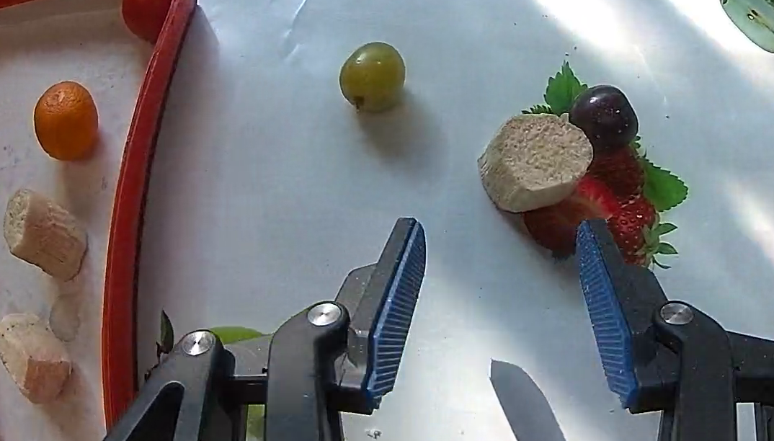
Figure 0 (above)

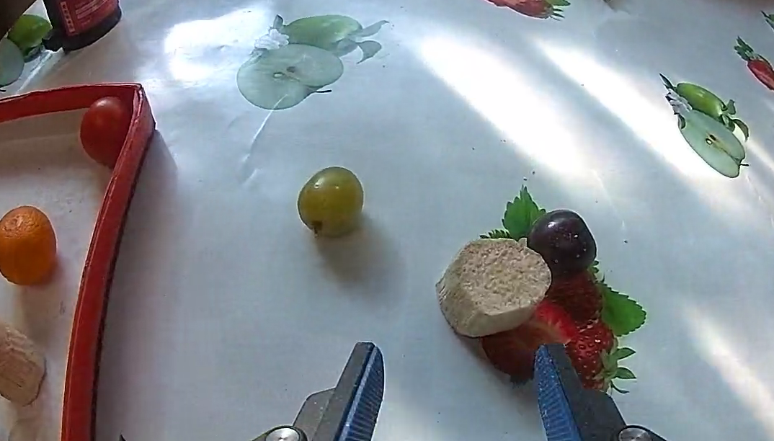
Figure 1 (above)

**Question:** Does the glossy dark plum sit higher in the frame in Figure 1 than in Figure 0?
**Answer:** no

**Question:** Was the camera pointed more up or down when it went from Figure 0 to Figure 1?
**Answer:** up

